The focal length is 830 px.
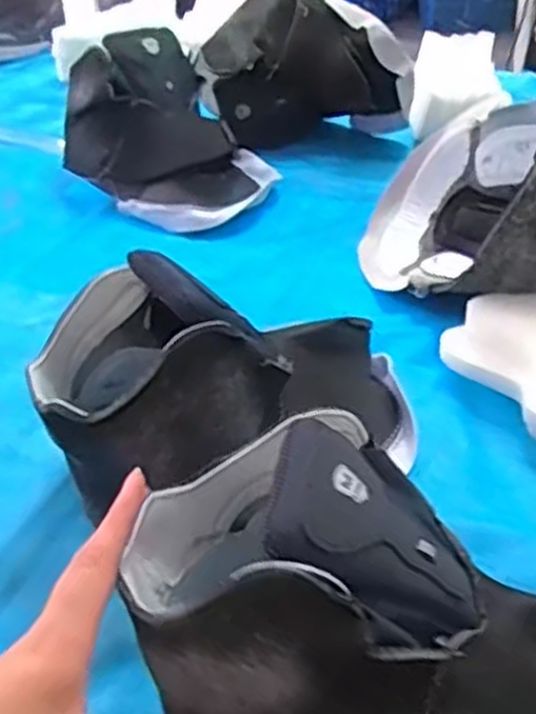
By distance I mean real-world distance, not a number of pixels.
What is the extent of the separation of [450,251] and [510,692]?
18.48 inches

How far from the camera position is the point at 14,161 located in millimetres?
1011

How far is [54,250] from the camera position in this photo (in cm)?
83.7

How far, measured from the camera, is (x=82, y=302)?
1.723ft

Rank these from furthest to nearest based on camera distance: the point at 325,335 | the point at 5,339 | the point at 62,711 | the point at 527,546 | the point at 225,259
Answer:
the point at 225,259
the point at 5,339
the point at 325,335
the point at 527,546
the point at 62,711

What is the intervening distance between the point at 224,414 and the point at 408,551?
0.163m

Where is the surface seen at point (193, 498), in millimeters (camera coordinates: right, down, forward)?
(-37, 71, 410)

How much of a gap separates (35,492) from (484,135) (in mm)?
487

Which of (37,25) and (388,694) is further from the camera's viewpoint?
(37,25)

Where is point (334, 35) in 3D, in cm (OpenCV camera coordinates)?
(7.5, -35.9, 95.0)

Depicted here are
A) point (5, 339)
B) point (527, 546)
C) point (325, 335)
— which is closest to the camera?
point (527, 546)

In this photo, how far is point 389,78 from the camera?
3.063 ft

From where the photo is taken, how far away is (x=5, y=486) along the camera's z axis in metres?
0.558

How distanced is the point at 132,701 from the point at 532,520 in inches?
10.60

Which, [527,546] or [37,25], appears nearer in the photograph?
[527,546]

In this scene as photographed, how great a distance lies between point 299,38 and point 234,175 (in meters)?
0.201

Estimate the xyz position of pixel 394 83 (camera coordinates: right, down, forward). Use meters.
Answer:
(0.141, -0.303, 0.939)

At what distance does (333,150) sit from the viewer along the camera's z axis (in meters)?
1.047

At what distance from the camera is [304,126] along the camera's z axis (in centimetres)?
102.7

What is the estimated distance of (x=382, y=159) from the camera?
1.043 metres

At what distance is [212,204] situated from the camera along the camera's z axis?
2.785 ft

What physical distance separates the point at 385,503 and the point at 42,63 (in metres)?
1.139

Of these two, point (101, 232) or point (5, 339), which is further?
point (101, 232)
